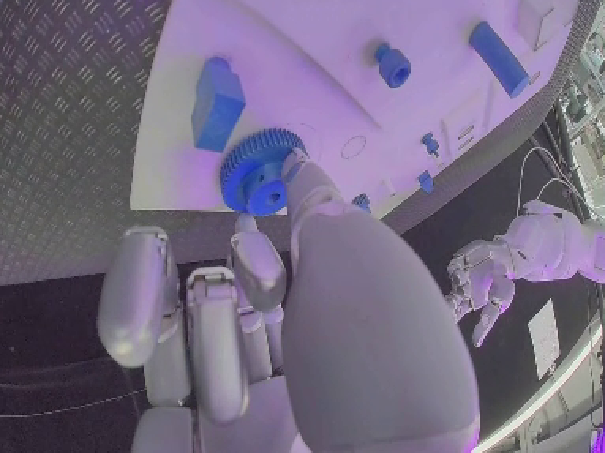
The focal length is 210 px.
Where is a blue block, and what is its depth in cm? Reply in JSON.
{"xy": [220, 104], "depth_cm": 6.0}
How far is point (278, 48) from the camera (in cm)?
7.4
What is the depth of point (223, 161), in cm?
12.2
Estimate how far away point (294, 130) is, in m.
0.12
